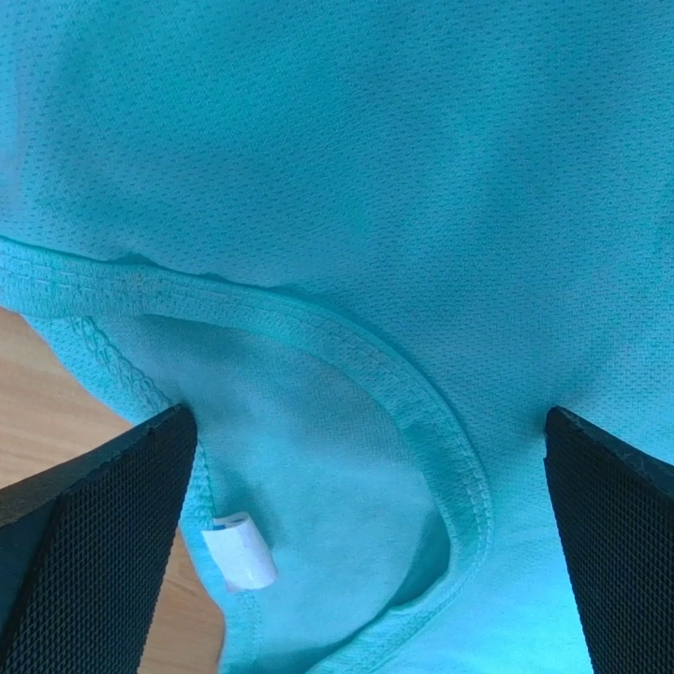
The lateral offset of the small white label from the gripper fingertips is 3.6 centimeters left.
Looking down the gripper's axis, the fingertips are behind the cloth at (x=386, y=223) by 1.7 centimeters.
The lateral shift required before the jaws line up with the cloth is 0.4 centimeters right.
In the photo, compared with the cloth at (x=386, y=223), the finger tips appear lower.
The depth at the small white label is 16.9 centimeters.
